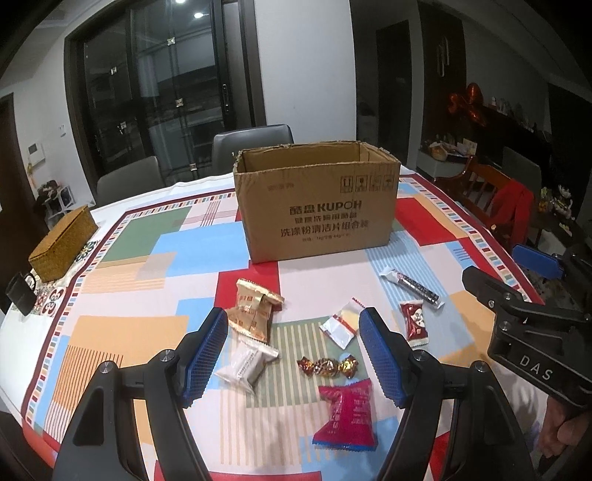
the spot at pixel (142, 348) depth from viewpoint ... 245 mm
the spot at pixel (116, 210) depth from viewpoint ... 643 mm
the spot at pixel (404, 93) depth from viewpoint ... 2099 mm
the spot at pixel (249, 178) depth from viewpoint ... 268 mm
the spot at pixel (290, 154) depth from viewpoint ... 390 mm
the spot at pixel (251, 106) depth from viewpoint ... 1221 mm
